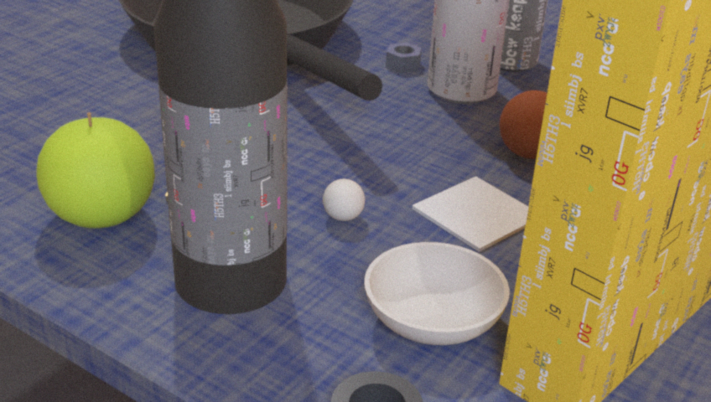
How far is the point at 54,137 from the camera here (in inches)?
26.11

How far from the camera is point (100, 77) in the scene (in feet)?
2.953

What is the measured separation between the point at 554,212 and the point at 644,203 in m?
0.045

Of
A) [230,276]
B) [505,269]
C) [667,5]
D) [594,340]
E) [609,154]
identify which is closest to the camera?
[667,5]

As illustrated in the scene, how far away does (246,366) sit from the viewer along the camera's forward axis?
57.9 centimetres

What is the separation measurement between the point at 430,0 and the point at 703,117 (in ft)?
2.109

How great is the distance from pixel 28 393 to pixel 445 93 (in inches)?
51.45

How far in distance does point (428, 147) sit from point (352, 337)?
0.255m

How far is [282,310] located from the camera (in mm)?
624

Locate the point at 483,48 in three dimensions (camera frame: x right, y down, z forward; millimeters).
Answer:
(114, -135, 848)

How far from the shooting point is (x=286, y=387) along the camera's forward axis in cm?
56.5

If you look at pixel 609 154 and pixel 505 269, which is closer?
pixel 609 154

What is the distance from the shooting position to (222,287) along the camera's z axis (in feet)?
1.990

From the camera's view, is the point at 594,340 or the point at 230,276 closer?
the point at 594,340

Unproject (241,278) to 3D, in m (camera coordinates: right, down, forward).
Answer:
(-0.073, 0.049, 0.605)

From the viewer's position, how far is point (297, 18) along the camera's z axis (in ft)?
3.374

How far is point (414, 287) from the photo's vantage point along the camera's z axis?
0.640 m

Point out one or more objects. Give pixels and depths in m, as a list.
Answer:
- tile (474, 213): 0.724 m
- ball (344, 199): 0.694 m
